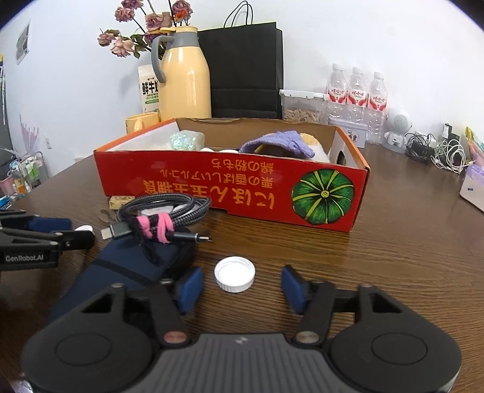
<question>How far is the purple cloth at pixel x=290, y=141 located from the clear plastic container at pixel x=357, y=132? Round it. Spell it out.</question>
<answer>Thirty-six centimetres</answer>
